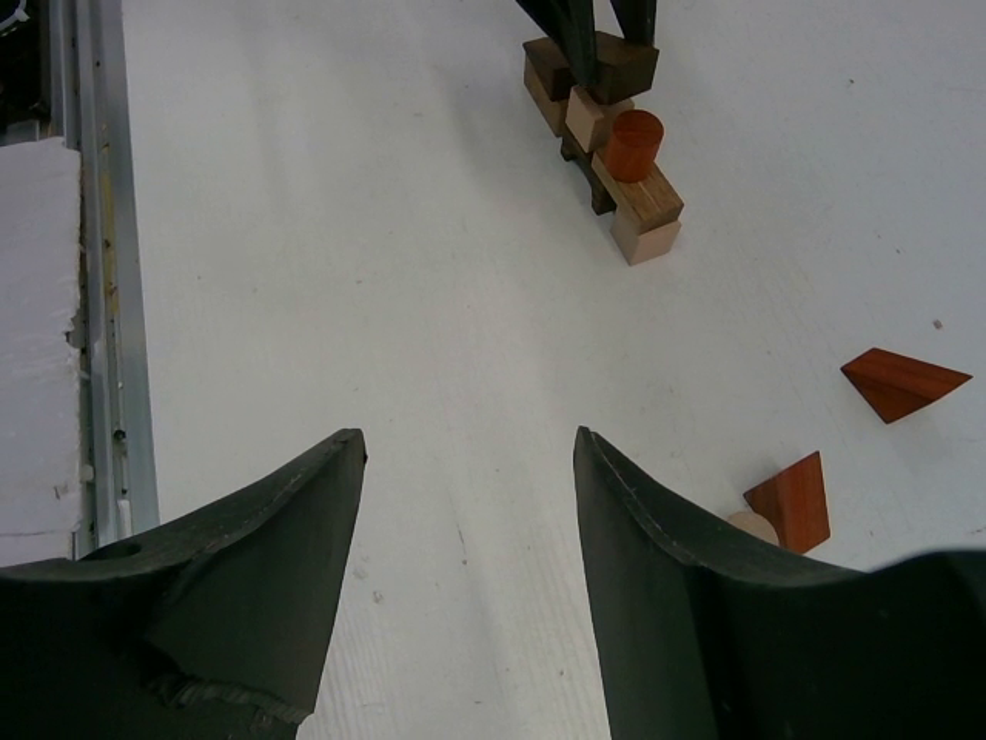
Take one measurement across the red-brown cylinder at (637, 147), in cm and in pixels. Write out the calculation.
Physical size ≈ 2.7 cm
Edges: (609, 138), (654, 153)
Size in the image = √((654 - 609)² + (153 - 138)²) = 47 px
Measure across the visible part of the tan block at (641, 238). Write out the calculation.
Physical size ≈ 3.9 cm
Edges: (610, 231), (670, 246)
Size in the image = √((670 - 610)² + (246 - 231)²) = 62 px
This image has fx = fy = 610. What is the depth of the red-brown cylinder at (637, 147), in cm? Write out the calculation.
Distance from the camera = focal length · physical size / size in the image = 610 · 2.7 / 47 = 35.0 cm
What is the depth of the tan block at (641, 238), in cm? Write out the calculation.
Distance from the camera = focal length · physical size / size in the image = 610 · 3.9 / 62 = 38.4 cm
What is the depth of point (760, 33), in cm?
47.7
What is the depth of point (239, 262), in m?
0.39
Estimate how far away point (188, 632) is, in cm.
6.5
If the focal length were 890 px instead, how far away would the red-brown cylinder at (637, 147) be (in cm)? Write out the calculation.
Distance from the camera = focal length · physical size / size in the image = 890 · 2.7 / 47 = 51.1 cm
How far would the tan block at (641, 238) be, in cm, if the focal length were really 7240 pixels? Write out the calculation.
Distance from the camera = focal length · physical size / size in the image = 7240 · 3.9 / 62 = 455.4 cm
